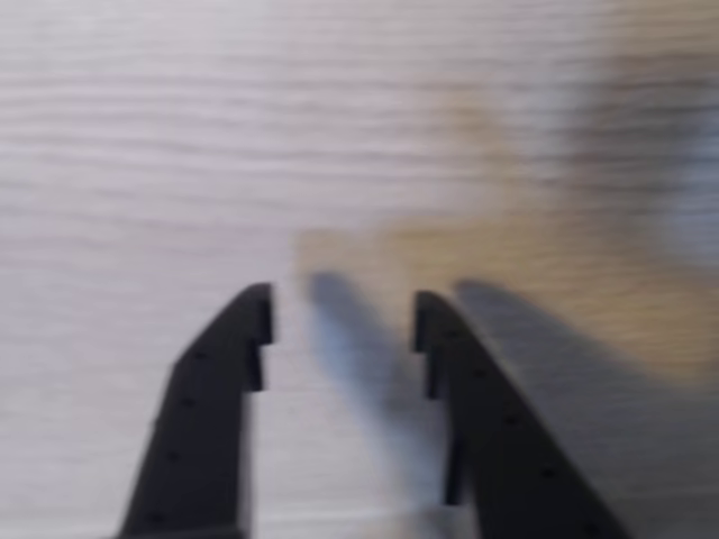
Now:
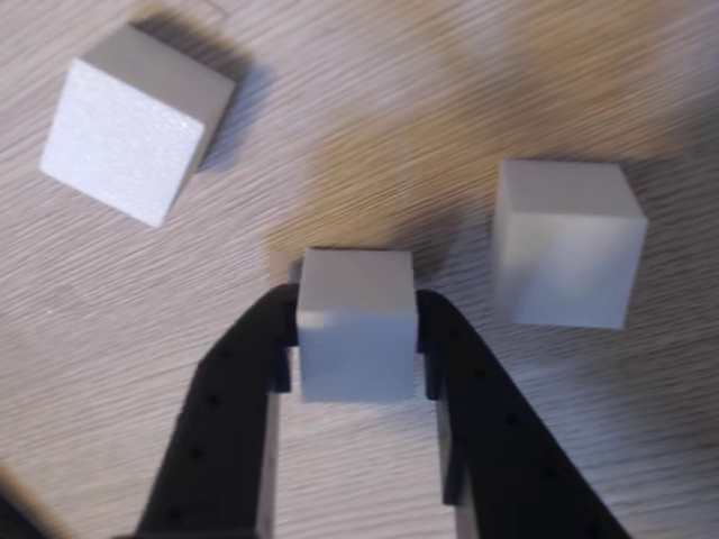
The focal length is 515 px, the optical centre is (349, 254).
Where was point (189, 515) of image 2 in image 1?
on the gripper
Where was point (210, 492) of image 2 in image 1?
on the gripper
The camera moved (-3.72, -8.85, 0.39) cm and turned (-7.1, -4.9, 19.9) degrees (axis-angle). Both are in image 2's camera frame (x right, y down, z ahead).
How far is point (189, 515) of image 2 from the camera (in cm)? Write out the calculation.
In image 1: it moves with the camera, so can't triangulate
Estimated depth ≈ 6.3 cm
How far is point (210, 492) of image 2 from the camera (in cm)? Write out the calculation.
In image 1: it moves with the camera, so can't triangulate
Estimated depth ≈ 6.8 cm
